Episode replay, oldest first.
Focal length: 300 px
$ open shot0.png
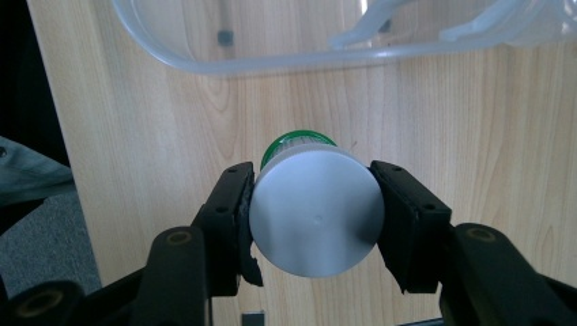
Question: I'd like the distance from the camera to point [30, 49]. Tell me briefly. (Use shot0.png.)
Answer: Looks like 25 centimetres.

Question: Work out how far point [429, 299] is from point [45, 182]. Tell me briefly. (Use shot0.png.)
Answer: approx 43 centimetres

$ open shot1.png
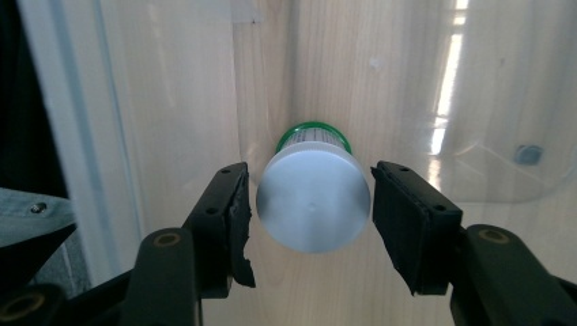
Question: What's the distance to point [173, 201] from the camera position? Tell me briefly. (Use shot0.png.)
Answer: The depth is 24 centimetres.

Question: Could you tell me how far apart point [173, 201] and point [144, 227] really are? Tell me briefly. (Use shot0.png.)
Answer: Roughly 3 centimetres.

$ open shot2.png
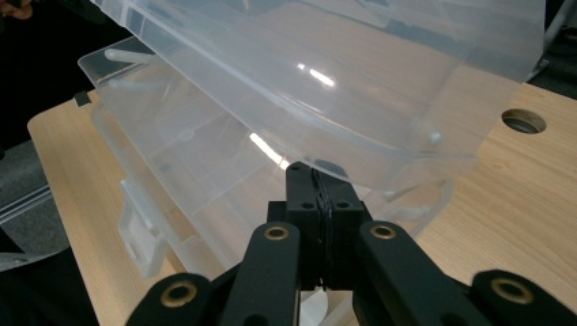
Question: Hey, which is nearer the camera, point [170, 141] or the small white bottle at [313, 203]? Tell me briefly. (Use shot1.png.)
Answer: I'd say the small white bottle at [313, 203].

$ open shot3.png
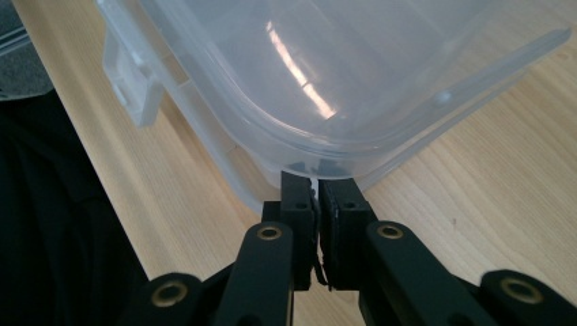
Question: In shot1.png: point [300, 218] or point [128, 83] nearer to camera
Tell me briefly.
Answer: I'd say point [300, 218].

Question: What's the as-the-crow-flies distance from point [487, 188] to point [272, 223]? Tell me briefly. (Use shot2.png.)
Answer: Close to 33 centimetres.

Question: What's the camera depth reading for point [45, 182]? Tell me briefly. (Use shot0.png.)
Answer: Close to 33 centimetres.

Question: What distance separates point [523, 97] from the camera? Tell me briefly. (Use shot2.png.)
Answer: The depth is 41 centimetres.

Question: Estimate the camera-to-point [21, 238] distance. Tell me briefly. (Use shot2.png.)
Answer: Estimated at 113 centimetres.

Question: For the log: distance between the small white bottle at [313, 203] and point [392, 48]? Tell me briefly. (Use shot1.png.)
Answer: Just about 9 centimetres.

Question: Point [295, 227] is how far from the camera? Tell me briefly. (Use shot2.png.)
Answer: Estimated at 7 centimetres.

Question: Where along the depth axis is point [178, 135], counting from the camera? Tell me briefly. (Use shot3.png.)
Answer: Maybe 26 centimetres.

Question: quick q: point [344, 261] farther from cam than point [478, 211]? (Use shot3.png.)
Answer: No

